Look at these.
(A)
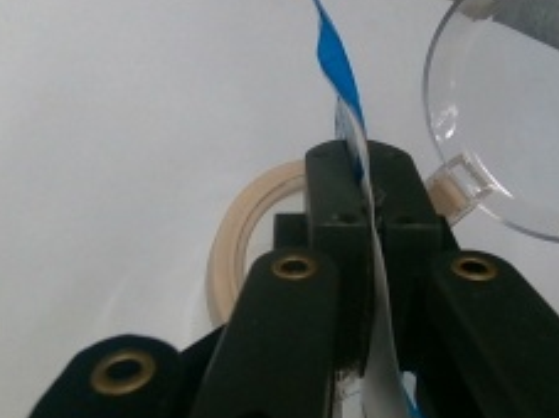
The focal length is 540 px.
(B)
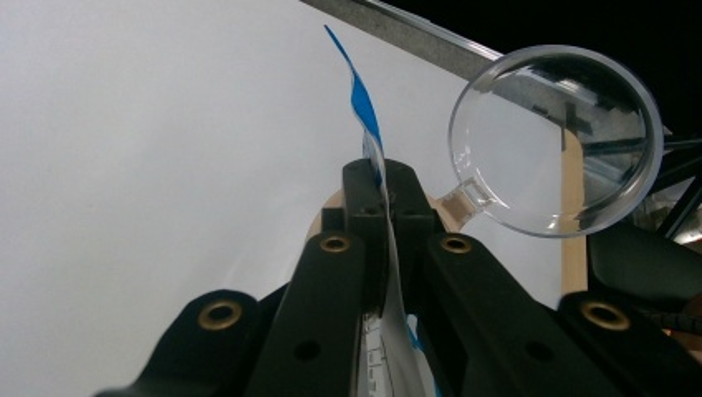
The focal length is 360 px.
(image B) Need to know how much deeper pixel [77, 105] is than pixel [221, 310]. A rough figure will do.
19 cm.
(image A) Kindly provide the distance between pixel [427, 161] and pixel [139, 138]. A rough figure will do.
16 cm.
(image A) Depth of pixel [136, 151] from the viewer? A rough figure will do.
27 cm.
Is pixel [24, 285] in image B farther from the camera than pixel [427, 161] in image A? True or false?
False.
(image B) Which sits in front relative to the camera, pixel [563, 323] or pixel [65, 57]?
Pixel [563, 323].
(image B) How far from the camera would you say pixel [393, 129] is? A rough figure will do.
32 cm.
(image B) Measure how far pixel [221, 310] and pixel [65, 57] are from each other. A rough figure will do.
30 cm.
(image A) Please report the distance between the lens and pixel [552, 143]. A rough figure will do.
33 cm.
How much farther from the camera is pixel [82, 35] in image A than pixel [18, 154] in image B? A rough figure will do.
6 cm.
